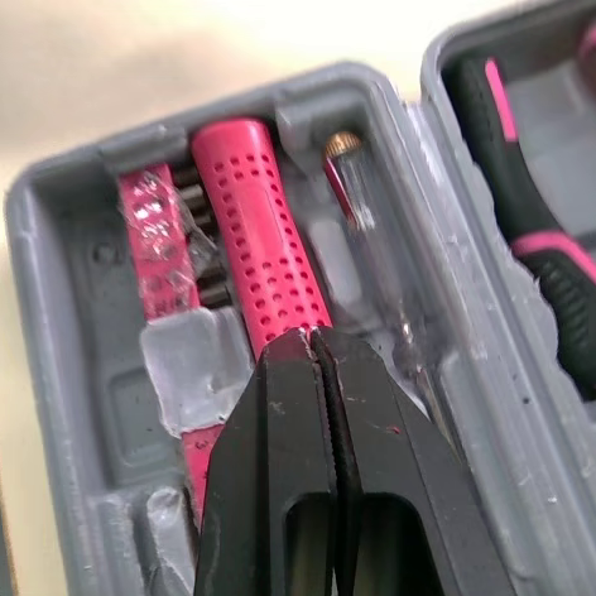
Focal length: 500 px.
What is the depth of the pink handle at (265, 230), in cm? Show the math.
True span ≈ 2.0 cm
Edges: (225, 244), (294, 222)
Apparent span = √((294 - 225)² + (244 - 222)²) = 72 px
Distance = focal length × true span / apparent span = 500 × 2.0 / 72 = 13.9 cm
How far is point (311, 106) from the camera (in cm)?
14.4
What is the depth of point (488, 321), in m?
0.125
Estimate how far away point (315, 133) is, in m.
0.147
